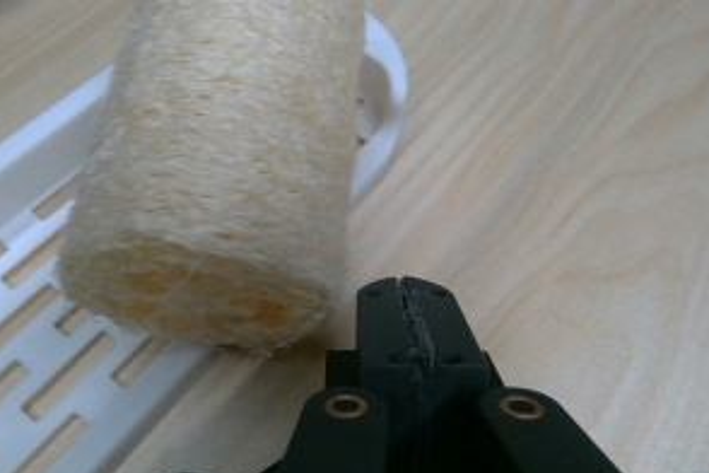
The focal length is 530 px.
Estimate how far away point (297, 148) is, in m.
0.085
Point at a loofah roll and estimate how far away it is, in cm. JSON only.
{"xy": [203, 249], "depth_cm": 7.5}
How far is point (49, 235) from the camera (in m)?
0.123
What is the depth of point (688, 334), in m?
0.126
